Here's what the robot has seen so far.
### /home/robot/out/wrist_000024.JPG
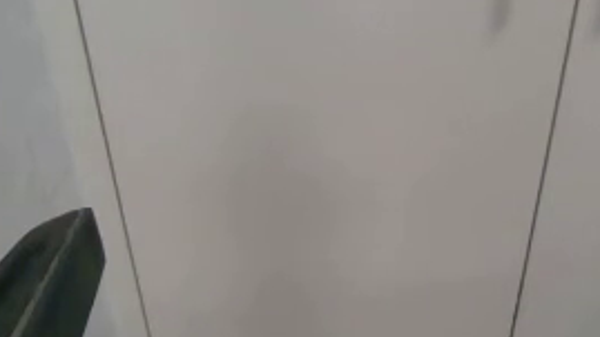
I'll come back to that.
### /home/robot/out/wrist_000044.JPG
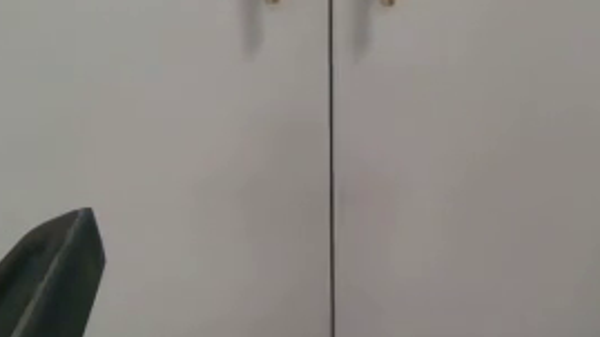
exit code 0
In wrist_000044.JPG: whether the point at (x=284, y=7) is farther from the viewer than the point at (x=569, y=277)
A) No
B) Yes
A

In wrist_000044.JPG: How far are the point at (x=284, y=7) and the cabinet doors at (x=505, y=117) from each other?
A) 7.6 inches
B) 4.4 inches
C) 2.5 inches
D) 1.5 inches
A

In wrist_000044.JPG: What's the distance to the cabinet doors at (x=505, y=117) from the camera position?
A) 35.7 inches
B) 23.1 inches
B

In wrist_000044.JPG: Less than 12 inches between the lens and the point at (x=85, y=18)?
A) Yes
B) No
B

